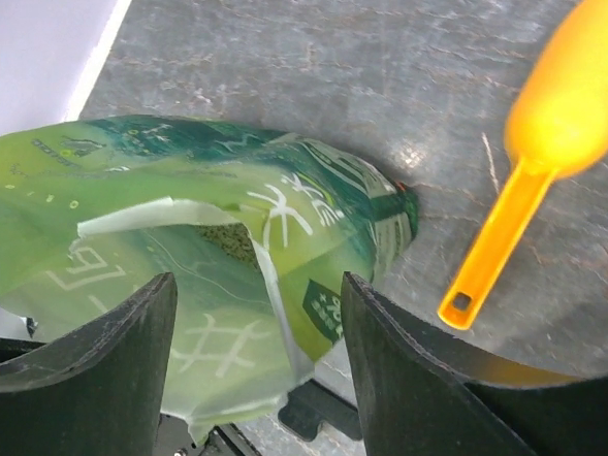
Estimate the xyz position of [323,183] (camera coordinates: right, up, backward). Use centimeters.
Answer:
(0.9, 2.1, -21.2)

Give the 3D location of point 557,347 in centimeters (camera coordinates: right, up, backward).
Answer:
(16.9, -8.0, -31.1)

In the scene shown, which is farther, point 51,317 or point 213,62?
point 213,62

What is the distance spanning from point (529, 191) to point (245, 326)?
0.712 ft

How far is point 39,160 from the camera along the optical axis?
21.9cm

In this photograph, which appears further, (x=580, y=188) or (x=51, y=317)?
(x=580, y=188)

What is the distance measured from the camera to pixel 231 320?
182mm

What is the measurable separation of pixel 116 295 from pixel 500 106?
10.70 inches

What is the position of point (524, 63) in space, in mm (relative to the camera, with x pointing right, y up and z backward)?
(144, 108, -305)

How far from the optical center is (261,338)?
0.172 metres

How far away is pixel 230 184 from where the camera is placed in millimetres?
169

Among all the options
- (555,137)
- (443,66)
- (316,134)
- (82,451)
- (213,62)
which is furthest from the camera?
(213,62)

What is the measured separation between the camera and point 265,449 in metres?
0.410

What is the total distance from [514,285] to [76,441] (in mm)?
310

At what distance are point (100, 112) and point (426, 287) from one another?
14.66 inches

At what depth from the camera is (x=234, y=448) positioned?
16.77 inches

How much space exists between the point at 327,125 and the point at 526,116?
0.141 m

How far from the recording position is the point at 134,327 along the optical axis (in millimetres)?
96

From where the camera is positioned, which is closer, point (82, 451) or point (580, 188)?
point (82, 451)

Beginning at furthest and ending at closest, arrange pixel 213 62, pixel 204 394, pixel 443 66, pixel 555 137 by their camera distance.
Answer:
pixel 213 62 > pixel 443 66 > pixel 555 137 > pixel 204 394

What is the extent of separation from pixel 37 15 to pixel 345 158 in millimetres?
384

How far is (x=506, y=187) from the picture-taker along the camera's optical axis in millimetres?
297

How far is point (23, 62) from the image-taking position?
455 mm
